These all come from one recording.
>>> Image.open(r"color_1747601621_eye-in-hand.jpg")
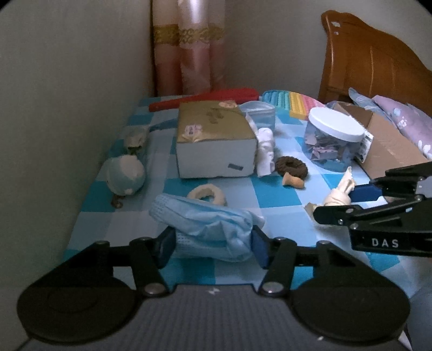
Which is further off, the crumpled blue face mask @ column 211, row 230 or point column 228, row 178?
point column 228, row 178
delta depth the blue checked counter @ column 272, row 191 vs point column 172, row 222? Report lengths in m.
0.101 meters
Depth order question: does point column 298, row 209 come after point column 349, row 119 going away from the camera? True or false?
false
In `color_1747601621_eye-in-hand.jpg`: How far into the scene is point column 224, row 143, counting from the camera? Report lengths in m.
0.228 meters
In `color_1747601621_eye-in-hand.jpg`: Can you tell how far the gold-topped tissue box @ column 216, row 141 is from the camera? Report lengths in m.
0.225 meters
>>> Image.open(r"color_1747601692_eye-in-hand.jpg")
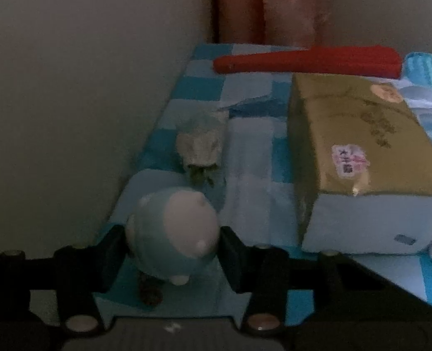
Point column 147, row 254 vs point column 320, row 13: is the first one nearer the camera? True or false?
true
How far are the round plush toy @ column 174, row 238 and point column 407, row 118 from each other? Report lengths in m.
0.180 meters
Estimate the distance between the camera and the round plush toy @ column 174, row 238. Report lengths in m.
0.132 meters
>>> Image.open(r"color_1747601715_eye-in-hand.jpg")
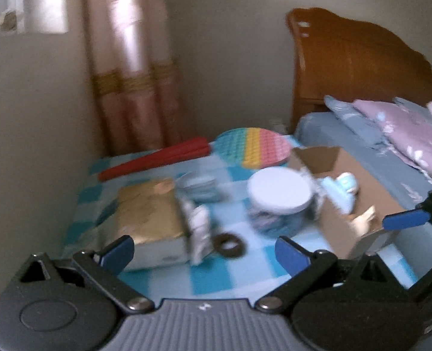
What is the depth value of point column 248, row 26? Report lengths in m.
1.016 meters
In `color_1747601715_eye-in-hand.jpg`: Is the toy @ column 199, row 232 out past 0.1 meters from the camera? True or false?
true
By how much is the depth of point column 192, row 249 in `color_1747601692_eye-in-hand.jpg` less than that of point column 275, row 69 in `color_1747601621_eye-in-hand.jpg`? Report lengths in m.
0.949 meters
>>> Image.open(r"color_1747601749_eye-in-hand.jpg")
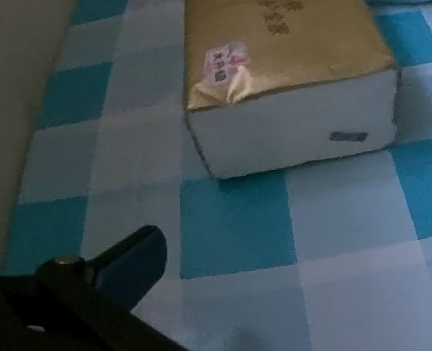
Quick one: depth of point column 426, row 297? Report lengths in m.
0.184 meters
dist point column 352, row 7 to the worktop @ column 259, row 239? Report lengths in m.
0.123 meters
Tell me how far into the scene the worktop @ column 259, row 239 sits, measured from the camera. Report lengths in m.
0.222 meters
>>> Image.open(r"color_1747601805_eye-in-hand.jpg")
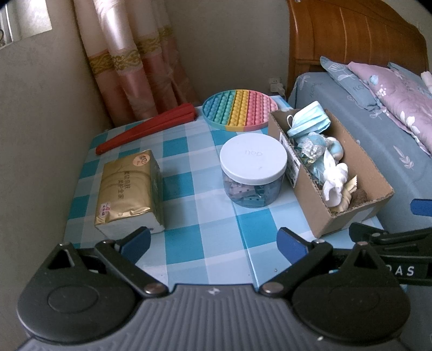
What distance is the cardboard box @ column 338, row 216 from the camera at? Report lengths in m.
0.210 meters
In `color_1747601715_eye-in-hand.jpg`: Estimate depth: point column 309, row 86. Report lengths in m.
1.080 meters
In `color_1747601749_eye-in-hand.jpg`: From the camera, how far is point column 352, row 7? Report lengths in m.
0.211 meters
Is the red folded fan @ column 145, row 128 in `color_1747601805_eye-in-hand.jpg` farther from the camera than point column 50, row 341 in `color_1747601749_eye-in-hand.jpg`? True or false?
true
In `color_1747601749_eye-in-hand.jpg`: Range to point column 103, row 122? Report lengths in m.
0.294 meters
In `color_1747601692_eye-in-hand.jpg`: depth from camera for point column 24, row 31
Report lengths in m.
0.105 meters
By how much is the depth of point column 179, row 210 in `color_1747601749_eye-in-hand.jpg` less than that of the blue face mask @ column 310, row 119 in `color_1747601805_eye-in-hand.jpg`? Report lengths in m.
0.077 meters
